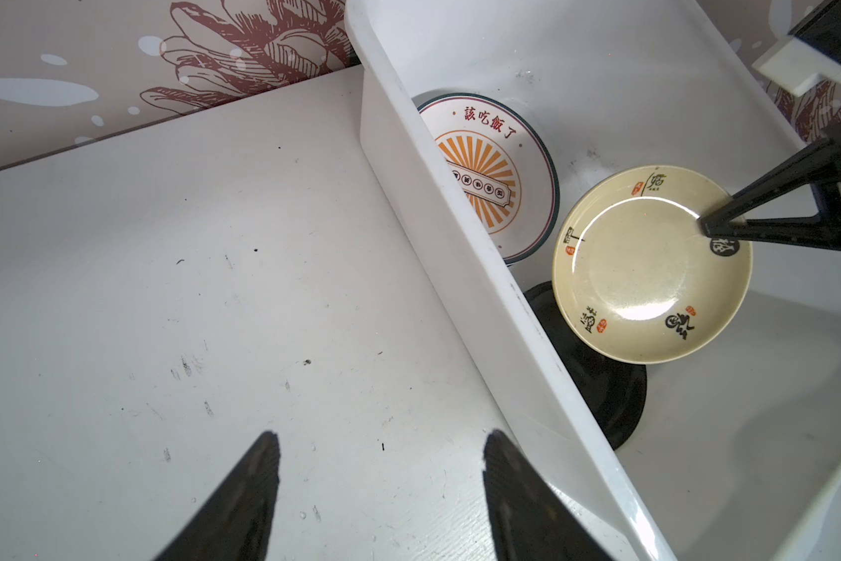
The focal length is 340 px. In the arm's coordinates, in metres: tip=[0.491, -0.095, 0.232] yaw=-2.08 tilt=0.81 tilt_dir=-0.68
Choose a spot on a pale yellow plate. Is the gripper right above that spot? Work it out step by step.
Pale yellow plate: at (650, 284)
Spot straight below the gripper: (332, 401)
Gap right in the image ~ 0.262 m
Gap up in the image ~ 0.085 m
Image right, in the arm's axes = (cos(yaw), sin(yaw)) = (cos(-2.08), sin(-2.08)) = (-0.487, -0.873)
Image up, in the arm's axes = (-sin(yaw), cos(yaw)) = (0.873, -0.487)
Move = gap right * image right + gap up * image up = 0.262 * (-0.487, -0.873) + 0.085 * (0.873, -0.487) = (-0.053, -0.270) m
New position = tip + move = (0.491, -0.095) + (-0.053, -0.270) = (0.438, -0.365) m
Distance to move = sqrt((-0.053)**2 + (-0.270)**2) = 0.275 m
Lined up (within 0.02 m)? 0.275 >= 0.02, so no
